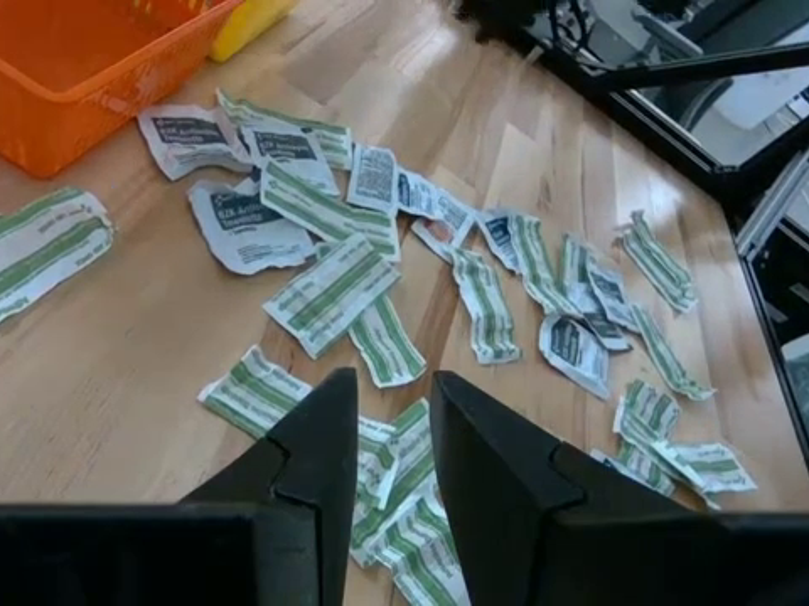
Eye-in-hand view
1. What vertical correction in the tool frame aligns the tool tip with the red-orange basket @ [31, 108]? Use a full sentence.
In the gripper's frame, the vertical correction needed to align with the red-orange basket @ [31, 108] is 5.6 centimeters up.
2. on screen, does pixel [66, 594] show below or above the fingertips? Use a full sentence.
Pixel [66, 594] appears below the fingertips in the picture.
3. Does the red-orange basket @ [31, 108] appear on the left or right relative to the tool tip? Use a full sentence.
With respect to the fingers, the red-orange basket @ [31, 108] is located on the left.
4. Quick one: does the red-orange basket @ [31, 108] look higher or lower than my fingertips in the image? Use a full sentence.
The red-orange basket @ [31, 108] is higher in the image.
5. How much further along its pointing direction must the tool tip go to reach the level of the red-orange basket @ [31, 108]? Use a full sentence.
Measured along the approach axis, the fingertips are short of the red-orange basket @ [31, 108] by 10.3 centimeters.
